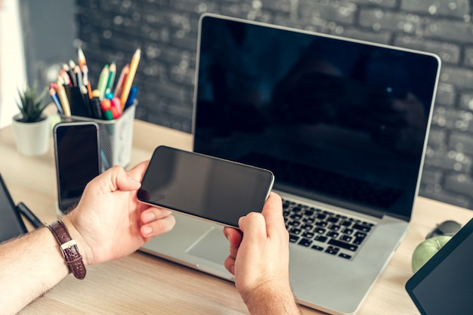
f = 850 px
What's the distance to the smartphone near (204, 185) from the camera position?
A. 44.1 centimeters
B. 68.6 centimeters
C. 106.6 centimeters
C. 106.6 centimeters
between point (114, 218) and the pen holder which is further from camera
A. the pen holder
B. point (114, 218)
A. the pen holder
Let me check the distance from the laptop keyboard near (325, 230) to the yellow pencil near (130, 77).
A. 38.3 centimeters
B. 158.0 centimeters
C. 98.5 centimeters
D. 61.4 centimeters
A. 38.3 centimeters
